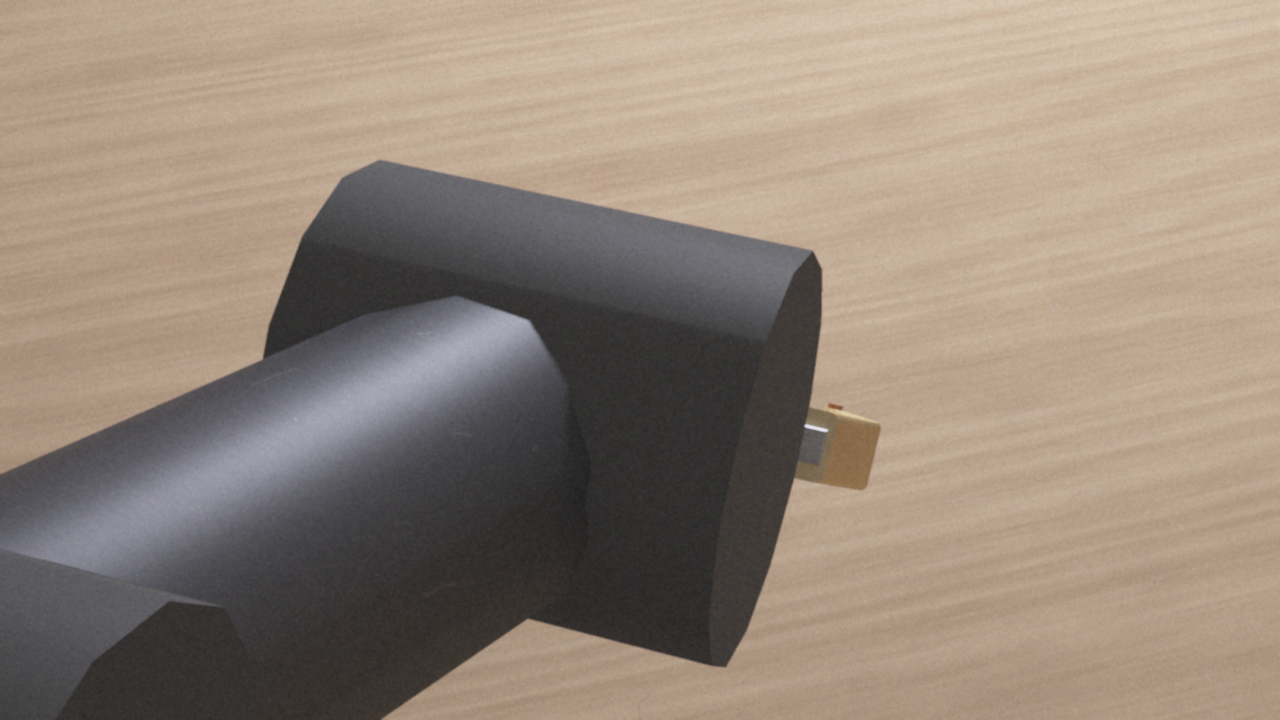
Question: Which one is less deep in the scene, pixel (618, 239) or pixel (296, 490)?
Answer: pixel (296, 490)

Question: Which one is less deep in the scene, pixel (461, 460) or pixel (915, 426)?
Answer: pixel (461, 460)

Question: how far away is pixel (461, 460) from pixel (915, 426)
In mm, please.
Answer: 628

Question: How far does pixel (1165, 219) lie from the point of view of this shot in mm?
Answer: 1066

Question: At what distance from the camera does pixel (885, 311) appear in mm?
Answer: 1012

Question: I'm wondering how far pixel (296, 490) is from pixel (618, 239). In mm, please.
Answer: 96

